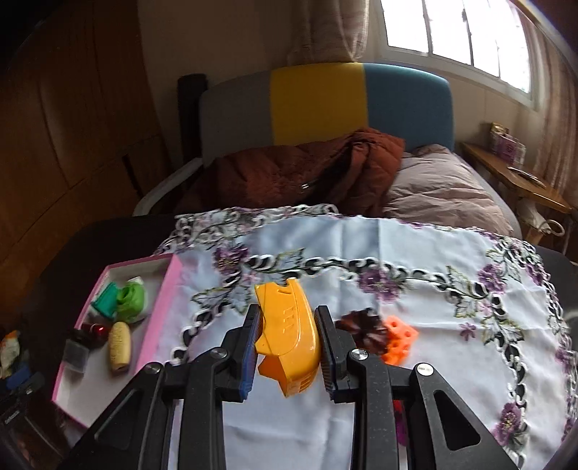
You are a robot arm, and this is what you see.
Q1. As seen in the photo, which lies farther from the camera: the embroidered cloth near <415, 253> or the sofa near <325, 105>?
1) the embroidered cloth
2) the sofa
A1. 2

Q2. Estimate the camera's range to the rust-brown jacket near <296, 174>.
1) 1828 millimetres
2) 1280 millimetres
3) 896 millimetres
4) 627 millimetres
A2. 4

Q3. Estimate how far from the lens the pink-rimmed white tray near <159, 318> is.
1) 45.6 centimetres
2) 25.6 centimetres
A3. 2

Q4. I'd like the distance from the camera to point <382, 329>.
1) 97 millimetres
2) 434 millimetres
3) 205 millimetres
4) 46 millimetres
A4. 3

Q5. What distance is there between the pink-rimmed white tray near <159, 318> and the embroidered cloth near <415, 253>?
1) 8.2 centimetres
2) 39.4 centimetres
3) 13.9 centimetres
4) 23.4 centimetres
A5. 2

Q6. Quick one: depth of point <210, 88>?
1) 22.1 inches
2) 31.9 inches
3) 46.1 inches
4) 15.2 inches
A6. 2

